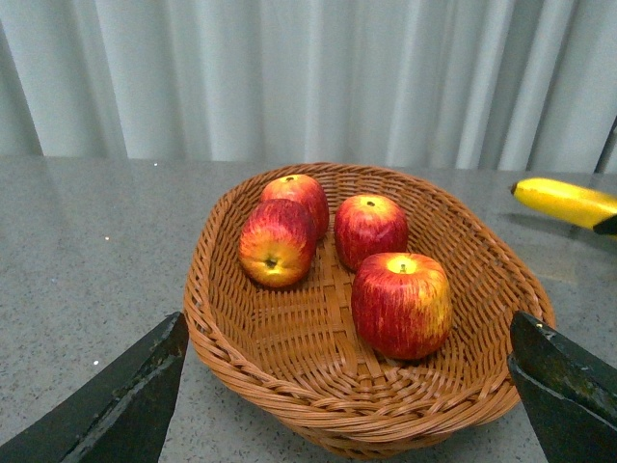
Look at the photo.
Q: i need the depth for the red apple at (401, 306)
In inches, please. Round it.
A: 9 in
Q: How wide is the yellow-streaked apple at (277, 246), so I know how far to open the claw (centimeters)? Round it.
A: 6 cm
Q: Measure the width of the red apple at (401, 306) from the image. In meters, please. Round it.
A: 0.06 m
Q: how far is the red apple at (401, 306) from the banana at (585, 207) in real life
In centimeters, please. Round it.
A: 32 cm
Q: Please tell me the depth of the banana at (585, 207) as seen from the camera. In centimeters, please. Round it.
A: 42 cm
